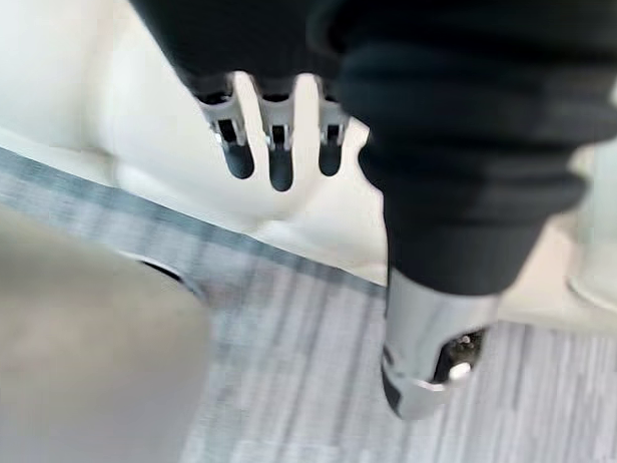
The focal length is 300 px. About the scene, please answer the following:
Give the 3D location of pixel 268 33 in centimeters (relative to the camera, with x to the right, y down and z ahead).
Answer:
(-0.8, -4.1, 6.4)

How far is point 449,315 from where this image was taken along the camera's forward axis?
70mm

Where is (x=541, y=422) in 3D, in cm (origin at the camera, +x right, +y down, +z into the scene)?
(79.5, 65.1, 101.1)

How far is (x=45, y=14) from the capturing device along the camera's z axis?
0.669 ft

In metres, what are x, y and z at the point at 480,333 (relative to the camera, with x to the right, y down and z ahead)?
(0.042, 0.025, 0.073)

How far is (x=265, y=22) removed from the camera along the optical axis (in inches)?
2.42

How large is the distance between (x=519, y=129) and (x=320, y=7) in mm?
40

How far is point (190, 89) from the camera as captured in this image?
109 mm

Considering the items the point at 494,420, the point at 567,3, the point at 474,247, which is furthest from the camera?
the point at 494,420

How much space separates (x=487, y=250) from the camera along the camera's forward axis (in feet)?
0.198

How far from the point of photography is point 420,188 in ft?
0.192

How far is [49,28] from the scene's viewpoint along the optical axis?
0.211 metres

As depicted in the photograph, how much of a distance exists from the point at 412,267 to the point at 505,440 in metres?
1.259

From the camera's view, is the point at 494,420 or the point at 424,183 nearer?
the point at 424,183

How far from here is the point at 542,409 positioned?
101.7 cm

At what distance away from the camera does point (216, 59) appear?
0.074 m

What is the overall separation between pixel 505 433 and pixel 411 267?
1247mm

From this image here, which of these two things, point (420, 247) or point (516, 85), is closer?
point (516, 85)

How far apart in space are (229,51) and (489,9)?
0.053 m

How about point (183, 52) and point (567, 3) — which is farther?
point (183, 52)

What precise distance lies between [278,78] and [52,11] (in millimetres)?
229

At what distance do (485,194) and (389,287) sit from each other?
0.037 meters

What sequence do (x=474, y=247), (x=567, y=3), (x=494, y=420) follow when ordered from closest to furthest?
1. (x=567, y=3)
2. (x=474, y=247)
3. (x=494, y=420)
